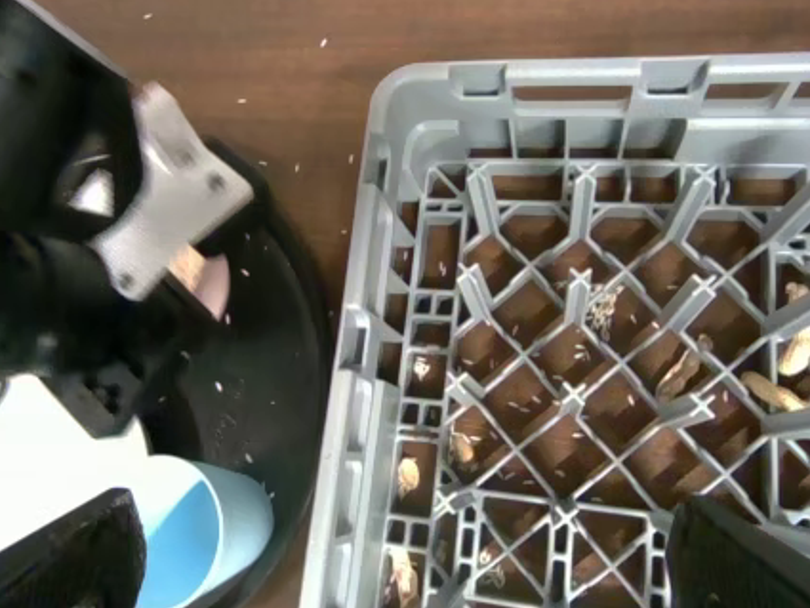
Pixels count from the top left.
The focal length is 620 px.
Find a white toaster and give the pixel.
I can't spot any white toaster.
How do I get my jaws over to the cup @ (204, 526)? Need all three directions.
Measured from the fingertips in the gripper frame, the cup @ (204, 526) lies 106mm left, 182mm down and 181mm forward.
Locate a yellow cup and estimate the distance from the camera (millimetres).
I can't tell, because I don't see any yellow cup.
